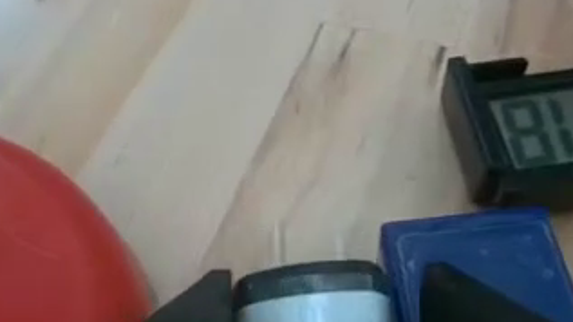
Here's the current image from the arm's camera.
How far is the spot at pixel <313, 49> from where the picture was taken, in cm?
About 16.9 centimeters.
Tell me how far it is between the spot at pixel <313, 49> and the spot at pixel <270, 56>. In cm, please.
My estimate is 1.3 centimeters.
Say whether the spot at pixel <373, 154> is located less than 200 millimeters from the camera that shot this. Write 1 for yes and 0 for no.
1
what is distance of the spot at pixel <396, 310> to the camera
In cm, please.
10.5 centimeters, roughly.
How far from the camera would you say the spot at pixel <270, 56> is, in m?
It's about 0.169 meters away.
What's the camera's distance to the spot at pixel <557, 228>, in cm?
The depth is 13.2 centimeters.
